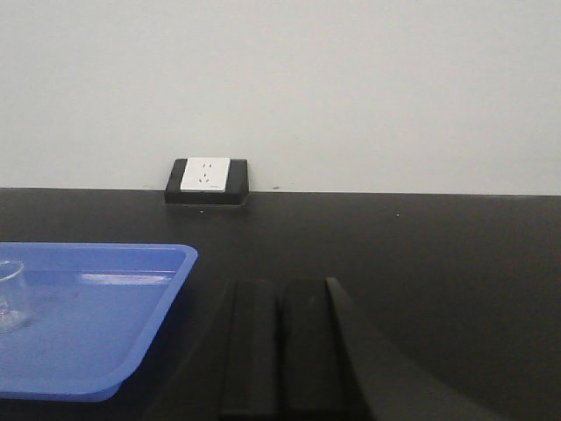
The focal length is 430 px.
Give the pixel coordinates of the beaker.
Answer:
[10,294]

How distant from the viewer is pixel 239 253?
0.603 metres

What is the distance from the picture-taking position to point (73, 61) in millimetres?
855

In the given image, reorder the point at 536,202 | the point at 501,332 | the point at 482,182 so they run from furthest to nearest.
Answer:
the point at 482,182 > the point at 536,202 > the point at 501,332

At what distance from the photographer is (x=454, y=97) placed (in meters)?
0.803

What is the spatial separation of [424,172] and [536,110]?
0.727 feet

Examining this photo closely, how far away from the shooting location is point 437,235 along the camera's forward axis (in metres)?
0.650

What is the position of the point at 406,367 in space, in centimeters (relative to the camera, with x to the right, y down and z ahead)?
(2.3, 3.1, 7.9)

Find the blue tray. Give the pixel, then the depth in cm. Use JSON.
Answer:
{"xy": [167, 290], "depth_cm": 44.8}

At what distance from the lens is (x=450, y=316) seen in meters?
0.451

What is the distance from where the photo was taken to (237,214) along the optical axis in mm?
756

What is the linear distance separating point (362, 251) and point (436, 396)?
54.5 centimetres

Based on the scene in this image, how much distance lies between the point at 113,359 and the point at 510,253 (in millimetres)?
504

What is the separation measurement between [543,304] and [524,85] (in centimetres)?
47.6

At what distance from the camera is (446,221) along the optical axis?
0.702m

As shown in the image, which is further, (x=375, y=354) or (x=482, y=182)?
(x=482, y=182)

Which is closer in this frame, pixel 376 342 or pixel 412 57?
pixel 376 342

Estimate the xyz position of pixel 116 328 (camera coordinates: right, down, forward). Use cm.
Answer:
(-16.3, 13.3, 43.6)

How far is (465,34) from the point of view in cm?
77.1
